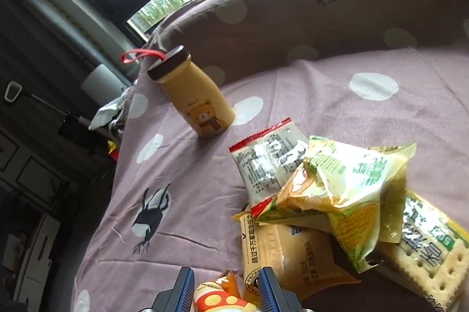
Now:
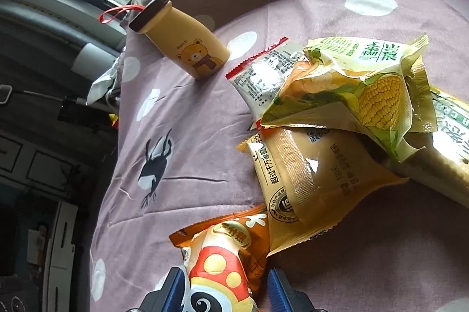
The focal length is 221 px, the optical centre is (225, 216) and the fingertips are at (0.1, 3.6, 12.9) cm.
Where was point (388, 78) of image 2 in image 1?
[365, 207]
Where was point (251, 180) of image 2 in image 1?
[239, 252]
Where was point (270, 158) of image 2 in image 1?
[255, 240]
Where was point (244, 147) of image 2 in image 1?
[237, 219]
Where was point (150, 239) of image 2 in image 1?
[139, 285]
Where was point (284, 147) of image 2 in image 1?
[268, 233]
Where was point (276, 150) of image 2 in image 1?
[261, 234]
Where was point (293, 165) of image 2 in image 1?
[272, 251]
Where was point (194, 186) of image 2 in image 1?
[187, 247]
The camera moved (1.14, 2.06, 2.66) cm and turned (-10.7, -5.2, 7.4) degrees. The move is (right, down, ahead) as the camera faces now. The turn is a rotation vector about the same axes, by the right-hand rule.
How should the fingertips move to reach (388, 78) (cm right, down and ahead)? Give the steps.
Match in image 1: (365, 207)
Lens distortion: too large to triangulate
Estimated depth ≈ 5.1 cm
Right of the camera ≈ 5.8 cm
Down from the camera ≈ -4.9 cm
Offset = (right, down, depth) − fingertips = (5.8, -4.9, 5.1) − (0.1, 3.6, 12.9) = (5.7, -8.5, -7.8) cm
Between the fingers? no
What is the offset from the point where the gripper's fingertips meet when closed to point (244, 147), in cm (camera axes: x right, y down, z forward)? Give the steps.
Match in image 1: (237, 219)
Lens distortion: too large to triangulate
Estimated depth ≈ 14.8 cm
Right of the camera ≈ 1.4 cm
Down from the camera ≈ -4.8 cm
Offset = (right, down, depth) − fingertips = (1.4, -4.8, 14.8) − (0.1, 3.6, 12.9) = (1.3, -8.4, 1.9) cm
Between the fingers? no
